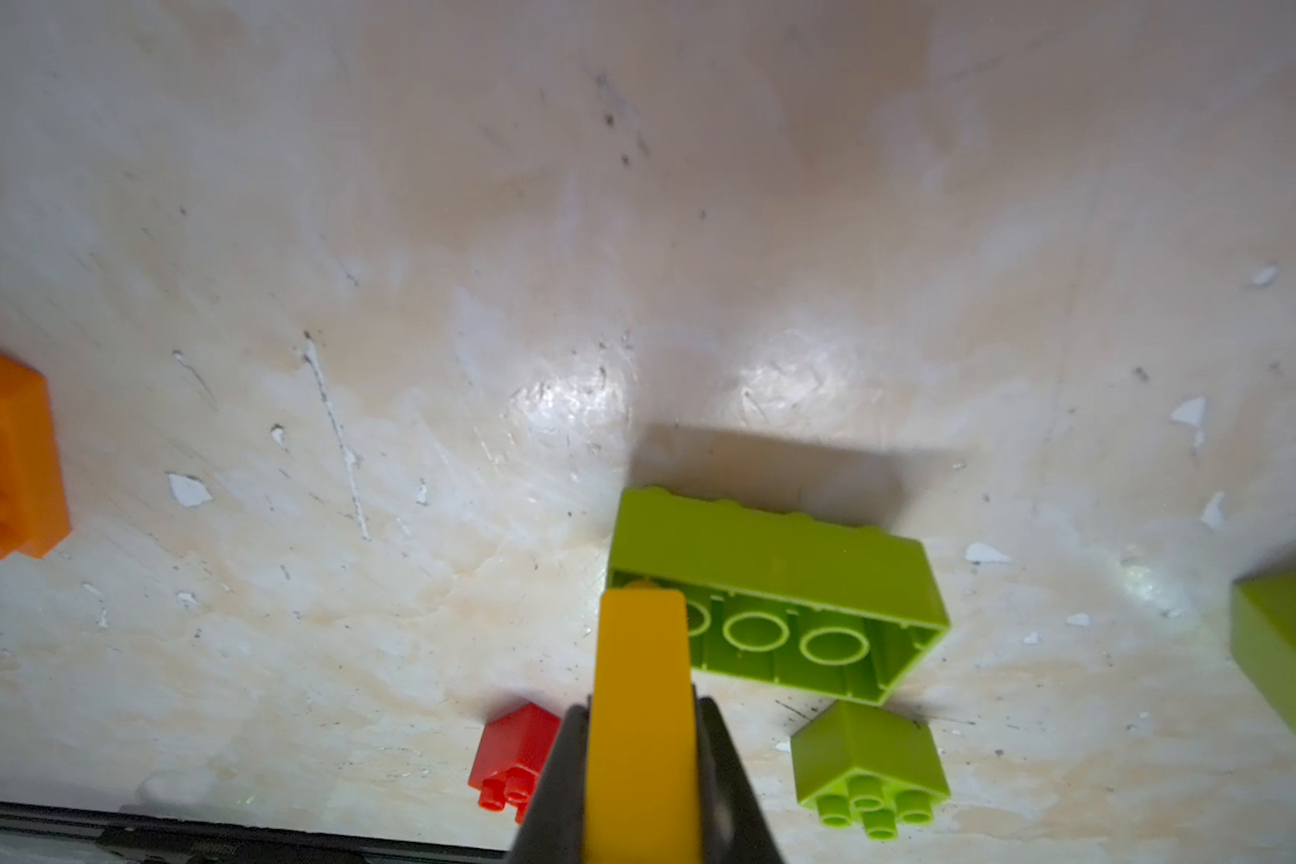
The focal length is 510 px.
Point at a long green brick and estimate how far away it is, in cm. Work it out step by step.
Location: (816, 610)
Endpoints: (609, 567), (948, 629)
Span in the image = √((948 - 609)² + (629 - 567)²) = 345 px
Physical span ≈ 6.4 cm
Depth = focal length · physical span / span in the image = 510 · 6.4 / 345 = 9.5 cm
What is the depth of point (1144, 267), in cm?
7.9
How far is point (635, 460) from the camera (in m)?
0.112
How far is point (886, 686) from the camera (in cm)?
10.7
